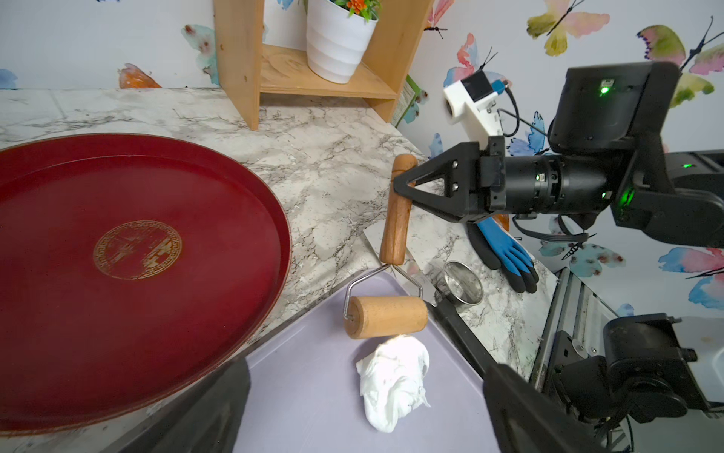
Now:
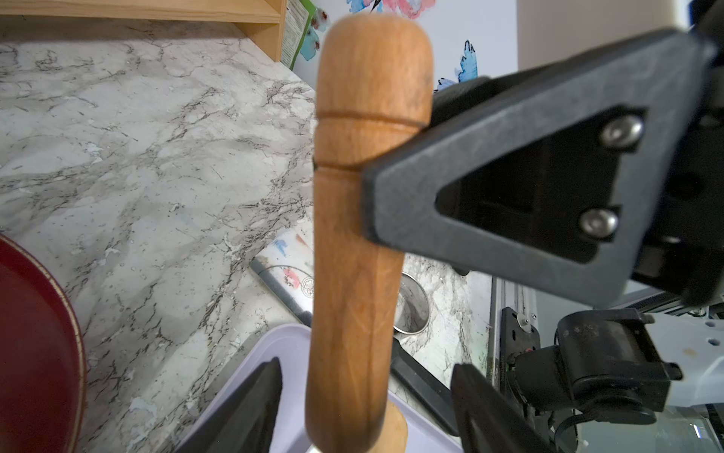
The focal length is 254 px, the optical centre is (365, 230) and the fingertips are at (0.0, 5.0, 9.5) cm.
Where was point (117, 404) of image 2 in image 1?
[294, 275]
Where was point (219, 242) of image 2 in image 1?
[346, 217]
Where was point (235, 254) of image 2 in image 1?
[353, 226]
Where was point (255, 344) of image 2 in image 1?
[359, 275]
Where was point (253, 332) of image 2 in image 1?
[359, 269]
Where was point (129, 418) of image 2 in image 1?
[299, 284]
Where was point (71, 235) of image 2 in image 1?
[282, 195]
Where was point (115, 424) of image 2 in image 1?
[293, 284]
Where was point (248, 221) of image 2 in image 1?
[362, 210]
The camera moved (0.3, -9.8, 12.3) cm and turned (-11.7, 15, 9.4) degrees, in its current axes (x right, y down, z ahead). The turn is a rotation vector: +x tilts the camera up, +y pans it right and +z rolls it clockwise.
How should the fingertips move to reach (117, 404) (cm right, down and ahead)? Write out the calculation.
In image 1: (294, 275)
Lens distortion: small
Corrected for the turn = (294, 275) rotated by (11.7, -15, -9.4) degrees = (222, 242)
Parallax in y = 242 − 404 = -162 px
Pixels from centre = 242 − 230 = 12 px
Depth = (focal length × move down − pixels from centre × move ahead) ÷ parallax = (254 × (-9.8) − 12 × 12.3) ÷ (-162) = (-2489.2 − 147.6) ÷ (-162) = -2636.8 ÷ (-162) = 16.3 cm
Right of the camera ≈ -16.0 cm
Down from the camera ≈ 10.4 cm
Offset = (right, down, depth) − fingertips = (-16.0, 10.4, 16.3) − (0.0, 5.0, 9.5) = (-16.0, 5.4, 6.8) cm
Between the fingers? no
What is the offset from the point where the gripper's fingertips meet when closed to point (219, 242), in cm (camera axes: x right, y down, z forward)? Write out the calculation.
In image 1: (346, 217)
Lens distortion: small
Corrected for the turn = (346, 217) rotated by (11.7, -15, -9.4) degrees = (268, 171)
Parallax in y = 171 − 242 = -71 px
Pixels from centre = 171 − 230 = -59 px
Depth = (focal length × move down − pixels from centre × move ahead) ÷ parallax = (254 × (-9.8) − (-59) × 12.3) ÷ (-71) = (-2489.2 − (-725.7)) ÷ (-71) = -1763.5 ÷ (-71) = 24.8 cm
Right of the camera ≈ -14.3 cm
Down from the camera ≈ 1.0 cm
Offset = (right, down, depth) − fingertips = (-14.3, 1.0, 24.8) − (0.0, 5.0, 9.5) = (-14.3, -4.0, 15.3) cm
Between the fingers? no
